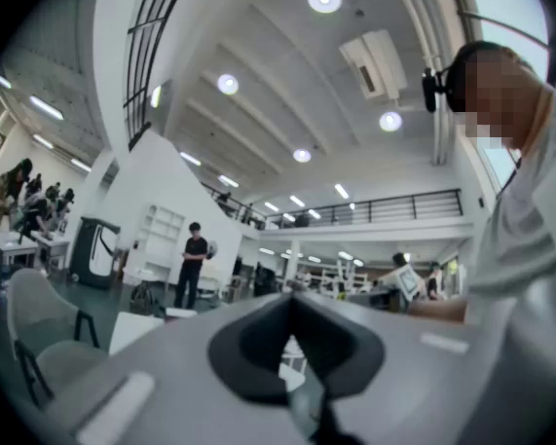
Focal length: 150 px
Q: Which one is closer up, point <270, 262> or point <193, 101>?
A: It looks like point <193, 101> is nearer.
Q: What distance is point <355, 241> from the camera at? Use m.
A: 3.80 m.
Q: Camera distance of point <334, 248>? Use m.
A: Its depth is about 6.29 m.
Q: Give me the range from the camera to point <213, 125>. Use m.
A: That's 5.42 m.
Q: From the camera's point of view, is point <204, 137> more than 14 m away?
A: No.
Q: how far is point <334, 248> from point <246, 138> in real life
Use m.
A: Close to 6.41 m.
